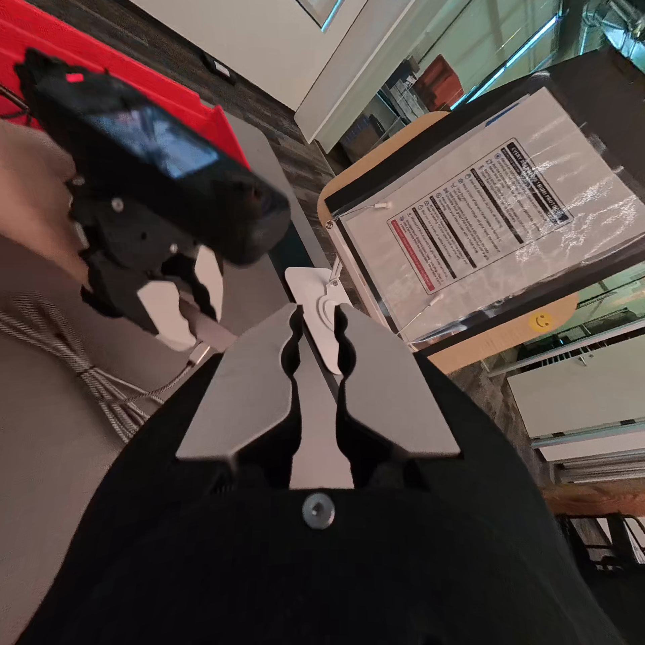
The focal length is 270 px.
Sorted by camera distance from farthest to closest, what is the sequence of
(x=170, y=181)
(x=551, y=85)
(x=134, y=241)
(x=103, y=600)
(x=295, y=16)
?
(x=295, y=16) > (x=551, y=85) > (x=134, y=241) > (x=170, y=181) > (x=103, y=600)

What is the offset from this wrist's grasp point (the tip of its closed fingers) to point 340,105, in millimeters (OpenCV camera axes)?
(208, -2443, 2908)

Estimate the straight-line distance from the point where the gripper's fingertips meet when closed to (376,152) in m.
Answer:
0.38

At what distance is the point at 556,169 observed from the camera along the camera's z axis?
0.32 meters

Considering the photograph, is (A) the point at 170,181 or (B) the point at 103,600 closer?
(B) the point at 103,600

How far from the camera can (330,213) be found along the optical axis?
1.413ft

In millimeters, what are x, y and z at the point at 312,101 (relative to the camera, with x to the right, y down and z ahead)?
(-109, -2422, 2972)

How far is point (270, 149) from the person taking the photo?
70.6 centimetres

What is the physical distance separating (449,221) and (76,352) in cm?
44.9

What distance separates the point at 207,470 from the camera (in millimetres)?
61

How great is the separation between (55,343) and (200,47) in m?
3.13

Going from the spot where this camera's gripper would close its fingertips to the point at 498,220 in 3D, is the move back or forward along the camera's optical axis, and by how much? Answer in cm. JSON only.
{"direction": "forward", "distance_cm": 19.9}

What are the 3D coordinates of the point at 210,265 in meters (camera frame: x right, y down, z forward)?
(-0.092, -0.047, 0.221)

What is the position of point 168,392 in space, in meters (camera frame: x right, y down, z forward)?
(-0.164, 0.075, 0.289)

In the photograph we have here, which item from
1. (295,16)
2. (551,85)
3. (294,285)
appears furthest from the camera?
(295,16)

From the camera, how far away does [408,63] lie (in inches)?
109.25

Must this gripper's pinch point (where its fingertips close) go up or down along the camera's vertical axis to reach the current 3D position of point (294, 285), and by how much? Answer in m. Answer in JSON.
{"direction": "up", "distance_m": 0.062}

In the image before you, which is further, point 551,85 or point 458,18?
point 458,18

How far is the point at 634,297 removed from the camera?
354.3cm

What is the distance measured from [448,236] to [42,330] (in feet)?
1.50

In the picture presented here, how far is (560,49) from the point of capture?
4084mm

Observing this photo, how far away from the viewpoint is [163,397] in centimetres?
28.5

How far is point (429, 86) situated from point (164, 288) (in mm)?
4273

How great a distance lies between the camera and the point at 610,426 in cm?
297.8

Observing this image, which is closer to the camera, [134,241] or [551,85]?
[134,241]

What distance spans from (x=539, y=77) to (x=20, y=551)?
26.20 inches

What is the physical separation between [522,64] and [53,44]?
6.27 m
